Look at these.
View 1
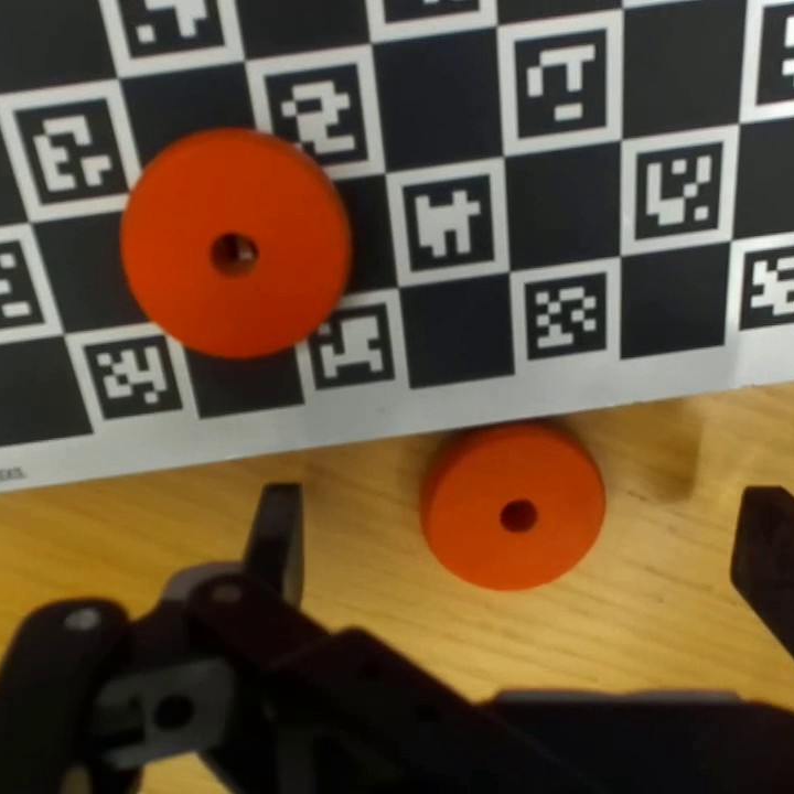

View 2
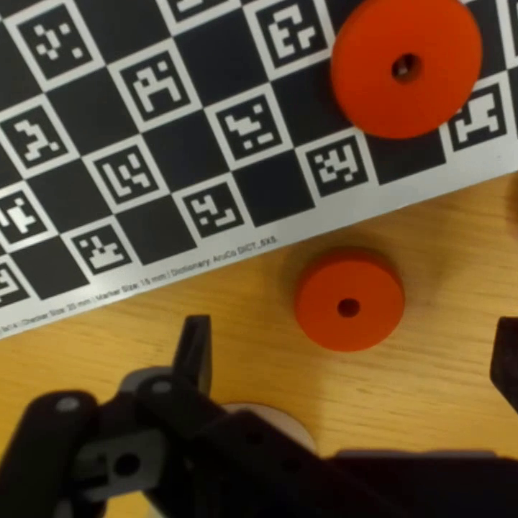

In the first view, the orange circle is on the left.
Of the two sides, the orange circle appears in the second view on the right.
